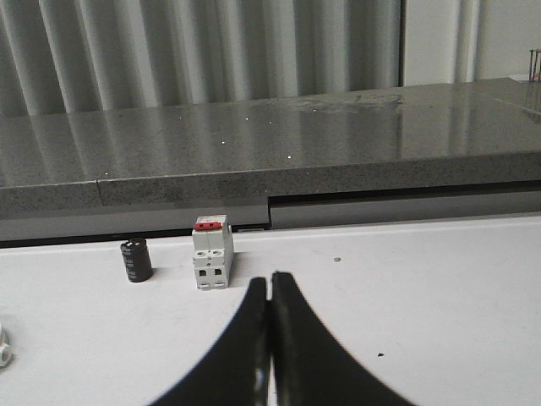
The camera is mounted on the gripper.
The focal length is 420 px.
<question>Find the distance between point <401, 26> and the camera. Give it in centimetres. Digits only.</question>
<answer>101.7</answer>
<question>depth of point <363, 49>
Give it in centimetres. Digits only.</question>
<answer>101.8</answer>
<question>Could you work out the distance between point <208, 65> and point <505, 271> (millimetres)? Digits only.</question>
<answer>816</answer>
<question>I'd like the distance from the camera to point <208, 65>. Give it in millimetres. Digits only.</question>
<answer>1041</answer>
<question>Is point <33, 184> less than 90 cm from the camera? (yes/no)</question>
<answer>Yes.</answer>
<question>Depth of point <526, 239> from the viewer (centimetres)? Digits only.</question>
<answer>51.8</answer>
